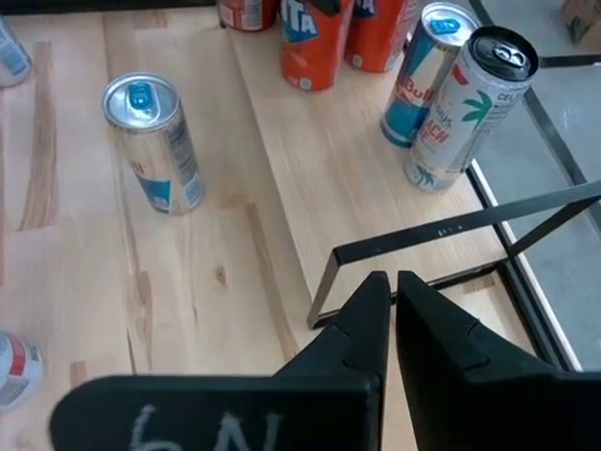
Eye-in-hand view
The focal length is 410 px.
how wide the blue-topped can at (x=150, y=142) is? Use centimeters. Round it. 5 cm
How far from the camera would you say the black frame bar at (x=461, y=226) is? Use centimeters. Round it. 24 cm
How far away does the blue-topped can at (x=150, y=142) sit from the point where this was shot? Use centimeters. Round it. 30 cm
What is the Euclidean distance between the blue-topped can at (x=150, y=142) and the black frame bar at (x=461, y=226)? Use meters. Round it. 0.23 m
